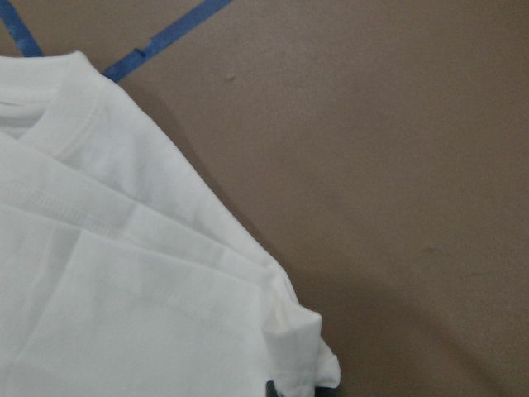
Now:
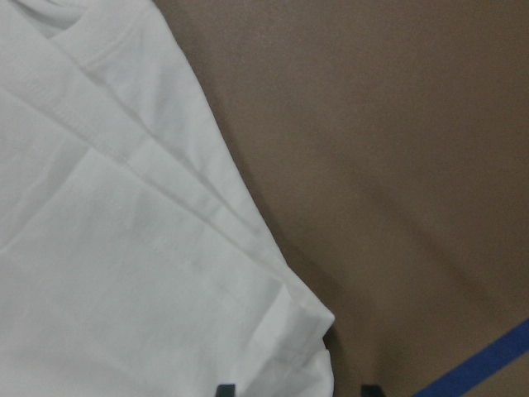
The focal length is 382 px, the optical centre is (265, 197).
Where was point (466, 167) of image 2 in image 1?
out of view
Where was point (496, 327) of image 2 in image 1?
out of view
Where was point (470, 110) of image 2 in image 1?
out of view
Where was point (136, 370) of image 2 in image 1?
out of view
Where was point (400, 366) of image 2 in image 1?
out of view
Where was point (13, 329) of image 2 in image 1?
out of view
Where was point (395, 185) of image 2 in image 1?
out of view
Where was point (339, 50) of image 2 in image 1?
out of view
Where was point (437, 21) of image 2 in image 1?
out of view
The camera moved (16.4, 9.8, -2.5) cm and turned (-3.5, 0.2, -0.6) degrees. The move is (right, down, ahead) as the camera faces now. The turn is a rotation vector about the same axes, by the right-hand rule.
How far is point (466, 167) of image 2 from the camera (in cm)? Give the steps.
Match in image 1: out of view, so can't triangulate
Depth: about 16.4 cm
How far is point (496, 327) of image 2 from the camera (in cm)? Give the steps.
Match in image 1: out of view, so can't triangulate
Depth: about 15.5 cm
